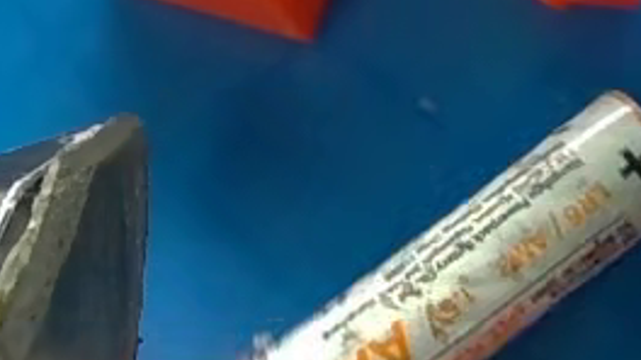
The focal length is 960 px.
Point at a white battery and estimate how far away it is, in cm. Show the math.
Pixel: (569, 207)
Edge pixels: (433, 226), (514, 335)
Size in pixels = √((514 − 433)² + (335 − 226)²) = 136 px
True size ≈ 1.4 cm
Distance = focal length × true size / size in pixels = 960 × 1.4 / 136 = 9.9 cm
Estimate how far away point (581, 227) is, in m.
0.10
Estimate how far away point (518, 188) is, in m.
0.10
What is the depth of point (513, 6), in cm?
11.6
